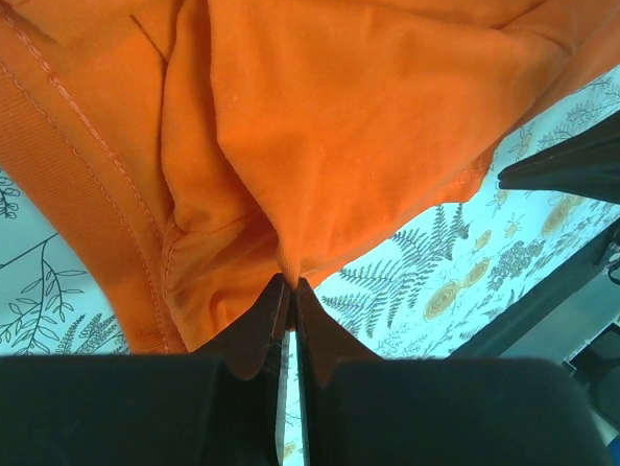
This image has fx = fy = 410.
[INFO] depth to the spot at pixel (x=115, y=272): 14.1 centimeters
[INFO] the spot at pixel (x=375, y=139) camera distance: 16.7 centimeters
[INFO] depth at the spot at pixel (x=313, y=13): 12.4 centimeters
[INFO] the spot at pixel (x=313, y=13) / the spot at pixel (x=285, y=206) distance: 6.0 centimeters
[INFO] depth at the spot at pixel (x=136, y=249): 13.9 centimeters
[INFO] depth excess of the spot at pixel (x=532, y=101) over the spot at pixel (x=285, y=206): 6.6 centimeters
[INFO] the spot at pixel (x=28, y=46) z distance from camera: 9.5 centimeters
